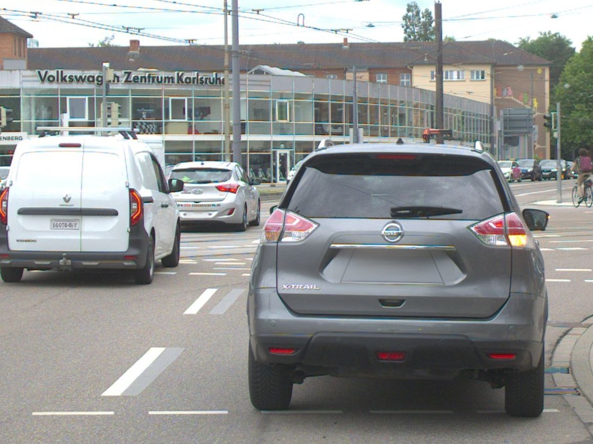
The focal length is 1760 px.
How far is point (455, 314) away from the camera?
385 inches

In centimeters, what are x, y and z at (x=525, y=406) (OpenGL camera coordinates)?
(134, -107, -1031)

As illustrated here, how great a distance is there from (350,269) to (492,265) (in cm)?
79

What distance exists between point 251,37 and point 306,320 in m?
66.8

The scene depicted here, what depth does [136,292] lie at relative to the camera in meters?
20.0

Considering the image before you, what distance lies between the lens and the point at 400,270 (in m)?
9.92

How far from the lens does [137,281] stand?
66.6 ft

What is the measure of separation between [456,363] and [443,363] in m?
0.09

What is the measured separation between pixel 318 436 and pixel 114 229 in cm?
1024

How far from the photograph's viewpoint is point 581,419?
36.2ft

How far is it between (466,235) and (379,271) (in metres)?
0.53

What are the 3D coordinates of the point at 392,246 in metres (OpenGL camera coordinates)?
(0.53, -0.13, -9.78)

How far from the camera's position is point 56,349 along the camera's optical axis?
14672 millimetres

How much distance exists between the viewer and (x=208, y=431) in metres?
10.3

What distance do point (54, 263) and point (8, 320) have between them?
2998 mm

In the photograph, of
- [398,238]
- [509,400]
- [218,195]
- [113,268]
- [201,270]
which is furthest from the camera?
[218,195]

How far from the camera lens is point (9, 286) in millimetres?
20662

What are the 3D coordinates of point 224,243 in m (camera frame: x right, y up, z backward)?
(-1.23, -0.36, -29.95)

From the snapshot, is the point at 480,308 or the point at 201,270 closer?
the point at 480,308

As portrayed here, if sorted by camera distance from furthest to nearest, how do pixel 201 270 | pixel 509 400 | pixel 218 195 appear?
1. pixel 218 195
2. pixel 201 270
3. pixel 509 400

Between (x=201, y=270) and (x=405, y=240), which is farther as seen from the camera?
(x=201, y=270)

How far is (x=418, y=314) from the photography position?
32.1 feet
